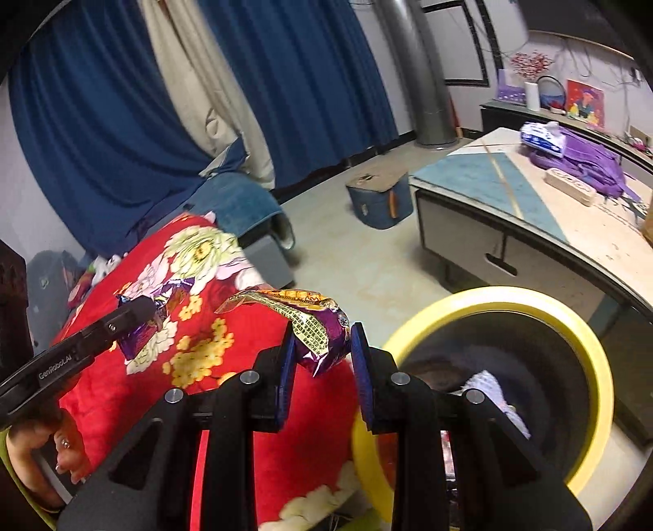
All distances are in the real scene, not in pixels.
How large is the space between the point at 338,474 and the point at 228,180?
4.181 feet

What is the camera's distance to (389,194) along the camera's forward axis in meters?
1.114

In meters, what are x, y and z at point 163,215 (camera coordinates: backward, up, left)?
(-1.276, 0.322, 0.979)

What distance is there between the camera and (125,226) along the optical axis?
1.196 m

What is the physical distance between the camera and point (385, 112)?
1782 mm

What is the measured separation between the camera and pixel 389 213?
1.190 m

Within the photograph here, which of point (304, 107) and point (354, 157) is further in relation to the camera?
point (354, 157)

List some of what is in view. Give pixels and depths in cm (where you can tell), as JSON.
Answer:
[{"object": "yellow-rimmed bin", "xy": [587, 359]}, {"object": "desk", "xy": [469, 175], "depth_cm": 58.2}, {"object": "purple bag", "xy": [591, 163]}]

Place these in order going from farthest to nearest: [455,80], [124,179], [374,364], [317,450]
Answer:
[455,80], [124,179], [317,450], [374,364]

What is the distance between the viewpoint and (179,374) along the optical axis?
209mm

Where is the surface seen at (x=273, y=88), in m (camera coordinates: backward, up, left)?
(-1.391, 1.247, 0.355)

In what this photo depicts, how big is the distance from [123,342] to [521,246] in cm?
66.8

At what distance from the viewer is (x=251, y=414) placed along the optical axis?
64mm

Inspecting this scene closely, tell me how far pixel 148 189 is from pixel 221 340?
164.0 centimetres

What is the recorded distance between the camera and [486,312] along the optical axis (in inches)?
9.43

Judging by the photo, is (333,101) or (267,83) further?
(333,101)

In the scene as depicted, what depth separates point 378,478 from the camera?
0.490 feet

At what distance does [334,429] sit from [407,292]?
2.711 feet
